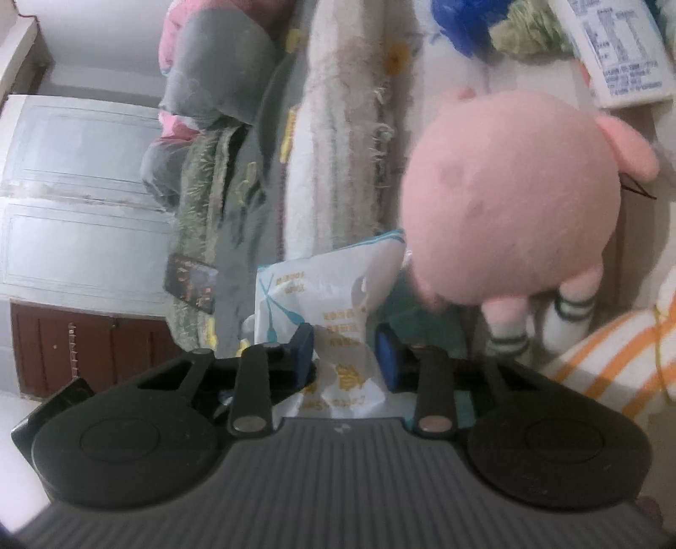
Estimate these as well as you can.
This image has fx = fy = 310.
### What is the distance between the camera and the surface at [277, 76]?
approximately 0.37 metres

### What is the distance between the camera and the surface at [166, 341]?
approximately 2.18 metres

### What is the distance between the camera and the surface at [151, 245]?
approximately 2.12 metres

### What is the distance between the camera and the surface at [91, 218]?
approximately 1.82 metres

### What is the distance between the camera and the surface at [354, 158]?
approximately 0.22 metres

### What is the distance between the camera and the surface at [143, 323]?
approximately 2.07 metres

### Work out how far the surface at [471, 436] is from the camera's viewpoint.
approximately 0.05 metres

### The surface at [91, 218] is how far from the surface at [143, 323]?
approximately 0.93 metres

